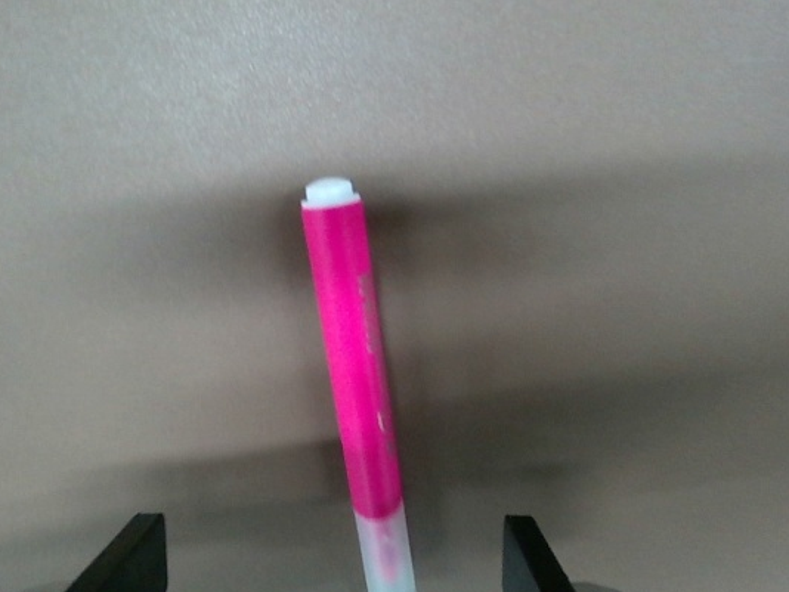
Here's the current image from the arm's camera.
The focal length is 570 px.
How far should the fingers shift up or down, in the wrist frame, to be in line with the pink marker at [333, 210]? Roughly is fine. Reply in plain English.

9 cm up in the tool frame.

